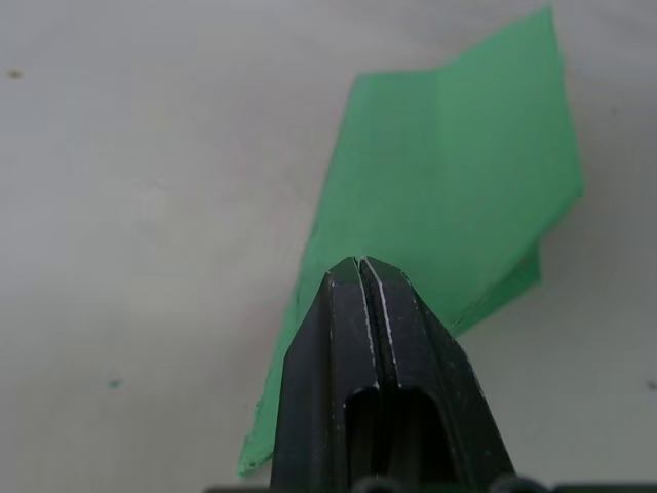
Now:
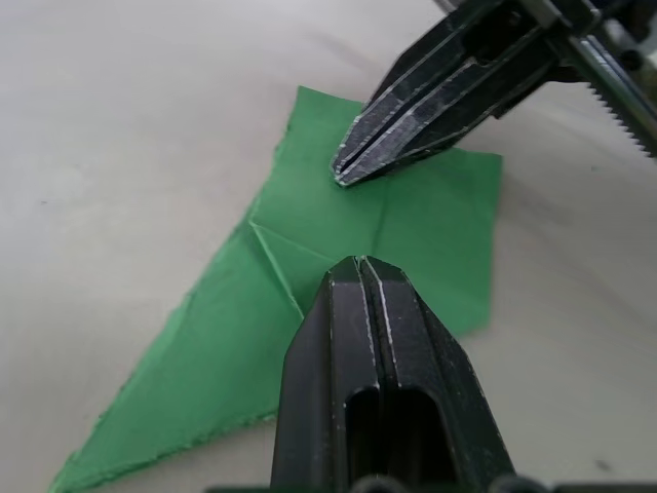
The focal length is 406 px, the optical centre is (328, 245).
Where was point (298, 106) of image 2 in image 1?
moved
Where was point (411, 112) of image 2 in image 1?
moved
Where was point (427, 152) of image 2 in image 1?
moved
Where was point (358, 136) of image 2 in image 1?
moved
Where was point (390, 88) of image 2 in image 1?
moved
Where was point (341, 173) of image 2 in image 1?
moved
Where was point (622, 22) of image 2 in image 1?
out of view
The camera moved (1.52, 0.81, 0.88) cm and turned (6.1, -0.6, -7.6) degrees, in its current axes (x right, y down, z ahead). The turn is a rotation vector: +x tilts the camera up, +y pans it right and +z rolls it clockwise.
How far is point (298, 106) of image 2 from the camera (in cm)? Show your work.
In image 1: it moved, so can't triangulate
Depth ≈ 14.1 cm
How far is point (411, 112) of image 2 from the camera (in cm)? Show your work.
In image 1: it moved, so can't triangulate
Depth ≈ 11.3 cm
